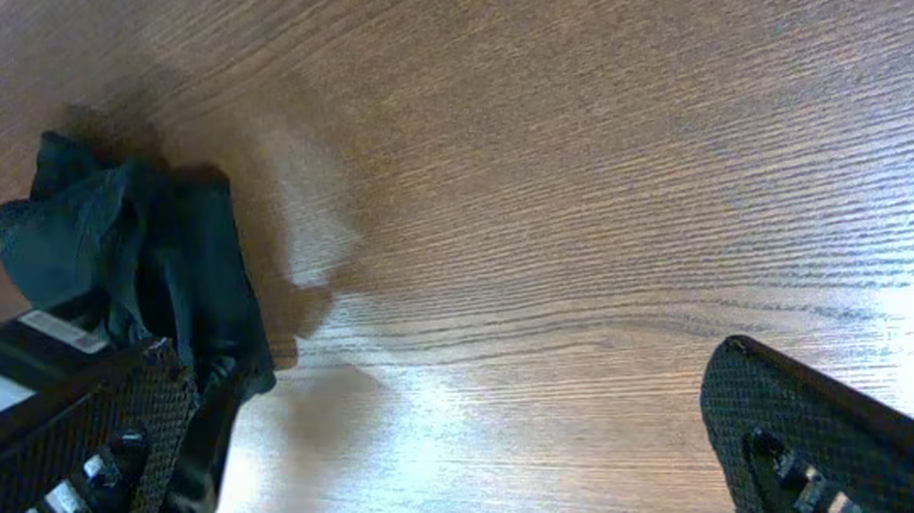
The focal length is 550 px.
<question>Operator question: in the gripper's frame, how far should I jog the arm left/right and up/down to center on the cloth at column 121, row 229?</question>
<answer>The in-plane displacement from the gripper axis to the cloth at column 121, row 229 amounts to 16.9 centimeters to the left and 4.4 centimeters down.</answer>
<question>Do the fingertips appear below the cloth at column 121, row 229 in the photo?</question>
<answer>Yes.</answer>
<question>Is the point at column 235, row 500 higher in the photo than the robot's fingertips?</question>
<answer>No.</answer>
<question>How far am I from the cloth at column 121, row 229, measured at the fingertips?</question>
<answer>Distance from the claw tips to the cloth at column 121, row 229 is estimated at 25.5 centimeters.</answer>
